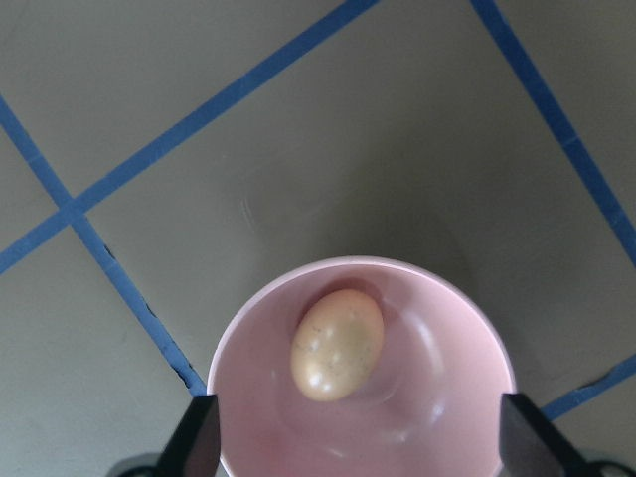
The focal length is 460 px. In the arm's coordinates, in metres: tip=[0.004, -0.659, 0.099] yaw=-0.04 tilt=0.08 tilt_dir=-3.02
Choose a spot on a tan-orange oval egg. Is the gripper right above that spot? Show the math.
Tan-orange oval egg: pixel (338, 344)
Spot straight below the gripper: (356, 345)
Error right in the image ≈ -0.008 m
Error up in the image ≈ 0.001 m
Image right, in the arm's axes = (cos(yaw), sin(yaw)) = (cos(-0.04), sin(-0.04)) = (0.999, -0.040)
Image up, in the arm's axes = (-sin(yaw), cos(yaw)) = (0.040, 0.999)
Move = error right × image right + error up × image up = -0.008 × (0.999, -0.040) + 0.001 × (0.040, 0.999) = (-0.008, 0.001) m
New position = tip + move = (0.004, -0.659) + (-0.008, 0.001) = (-0.004, -0.658) m
Length of the move = √((-0.008)² + 0.001²) = 0.008 m
Lined up (within 0.02 m)? 0.008 < 0.02, so yes
